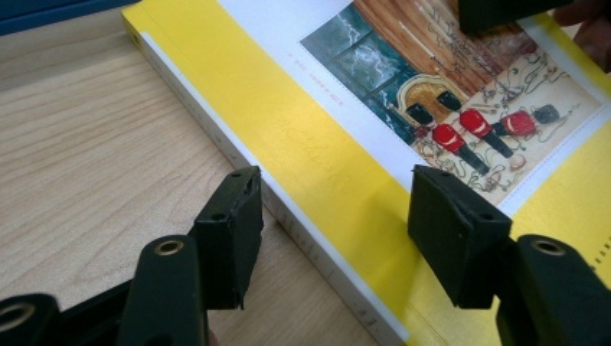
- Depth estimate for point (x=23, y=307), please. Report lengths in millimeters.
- 51mm
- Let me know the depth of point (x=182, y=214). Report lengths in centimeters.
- 11.3cm
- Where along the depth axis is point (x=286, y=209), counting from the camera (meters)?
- 0.096m
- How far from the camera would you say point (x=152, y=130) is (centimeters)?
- 13.2cm
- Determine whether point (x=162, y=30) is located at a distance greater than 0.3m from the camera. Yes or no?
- no
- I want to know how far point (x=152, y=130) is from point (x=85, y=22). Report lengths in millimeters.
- 86mm
